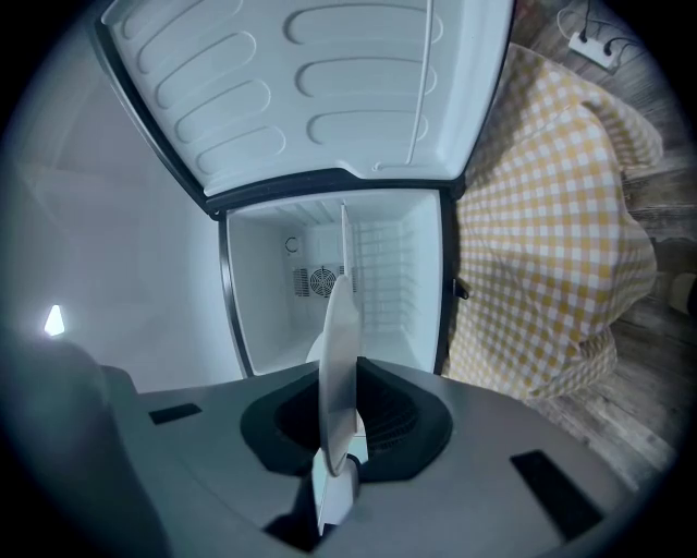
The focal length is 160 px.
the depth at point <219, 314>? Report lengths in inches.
52.0 inches.

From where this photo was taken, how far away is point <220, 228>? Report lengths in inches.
11.4 inches.

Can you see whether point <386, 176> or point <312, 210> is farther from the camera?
Point <312, 210>.

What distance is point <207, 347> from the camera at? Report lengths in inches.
55.5 inches.

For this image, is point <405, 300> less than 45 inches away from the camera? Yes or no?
Yes.

